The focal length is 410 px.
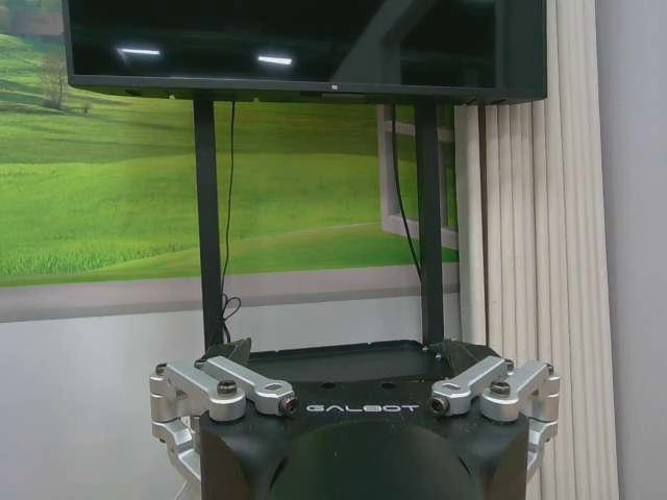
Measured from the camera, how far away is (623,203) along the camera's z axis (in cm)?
99.0

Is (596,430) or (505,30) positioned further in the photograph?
(596,430)

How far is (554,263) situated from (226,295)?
816mm

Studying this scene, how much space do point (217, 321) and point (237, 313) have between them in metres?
0.15

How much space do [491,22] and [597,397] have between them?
93.1 cm

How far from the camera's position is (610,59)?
1.00 meters

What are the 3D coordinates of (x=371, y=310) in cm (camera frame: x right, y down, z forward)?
(11.2, 15.4, 107.9)

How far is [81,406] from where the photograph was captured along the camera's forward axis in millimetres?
985

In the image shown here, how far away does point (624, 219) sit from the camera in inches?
38.98

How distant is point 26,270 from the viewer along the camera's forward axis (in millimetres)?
954

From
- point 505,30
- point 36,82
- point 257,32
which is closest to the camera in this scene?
point 257,32

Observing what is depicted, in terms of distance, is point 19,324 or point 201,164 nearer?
point 201,164

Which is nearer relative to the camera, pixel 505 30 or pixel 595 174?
pixel 505 30

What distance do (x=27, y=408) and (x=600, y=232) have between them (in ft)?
4.80

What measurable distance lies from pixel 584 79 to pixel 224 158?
35.58 inches

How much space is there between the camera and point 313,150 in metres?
1.04

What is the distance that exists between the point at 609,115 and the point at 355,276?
754mm

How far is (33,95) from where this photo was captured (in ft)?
3.09

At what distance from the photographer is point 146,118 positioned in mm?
980

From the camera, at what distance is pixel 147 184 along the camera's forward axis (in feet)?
3.24

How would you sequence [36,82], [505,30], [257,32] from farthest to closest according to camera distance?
[36,82]
[505,30]
[257,32]

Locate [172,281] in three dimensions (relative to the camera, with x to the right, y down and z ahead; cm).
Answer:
(-38.7, 7.2, 100.4)

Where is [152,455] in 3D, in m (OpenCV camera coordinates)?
(-0.444, 0.511, 1.014)
